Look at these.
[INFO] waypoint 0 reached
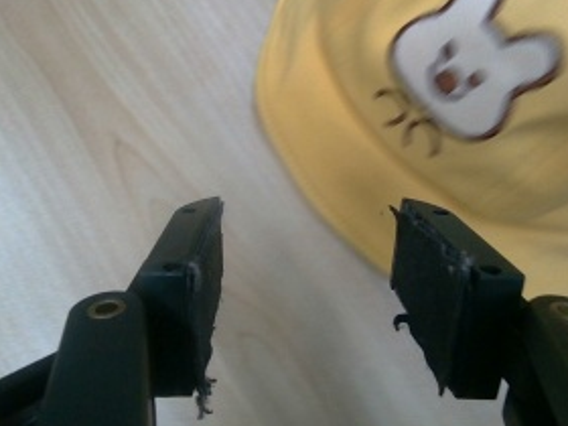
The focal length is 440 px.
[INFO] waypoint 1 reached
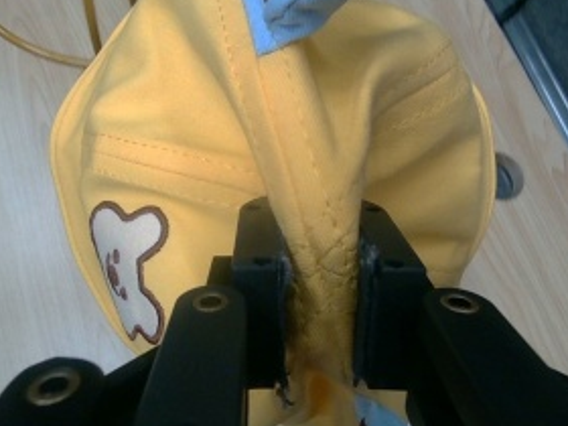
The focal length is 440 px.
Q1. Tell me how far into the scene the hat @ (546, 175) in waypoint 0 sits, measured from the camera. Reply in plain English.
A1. That's 14.3 centimetres.

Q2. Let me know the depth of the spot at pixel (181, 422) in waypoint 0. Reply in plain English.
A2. Approximately 16.3 centimetres.

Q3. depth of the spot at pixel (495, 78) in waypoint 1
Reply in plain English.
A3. The depth is 46.7 centimetres.

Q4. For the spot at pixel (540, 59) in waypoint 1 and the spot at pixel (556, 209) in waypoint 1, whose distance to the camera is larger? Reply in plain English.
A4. The spot at pixel (540, 59) in waypoint 1.

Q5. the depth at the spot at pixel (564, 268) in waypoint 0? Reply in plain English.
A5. About 17.5 centimetres from the camera.

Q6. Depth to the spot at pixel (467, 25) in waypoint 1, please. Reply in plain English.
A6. Approximately 48.0 centimetres.

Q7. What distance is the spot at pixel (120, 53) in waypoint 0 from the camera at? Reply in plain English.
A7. 20.0 centimetres, roughly.

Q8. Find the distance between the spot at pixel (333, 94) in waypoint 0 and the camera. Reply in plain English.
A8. The depth is 17.2 centimetres.

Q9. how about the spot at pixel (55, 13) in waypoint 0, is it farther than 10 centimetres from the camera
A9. Yep.

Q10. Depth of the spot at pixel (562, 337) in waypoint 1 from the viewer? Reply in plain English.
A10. It's roughly 40.4 centimetres from the lens.

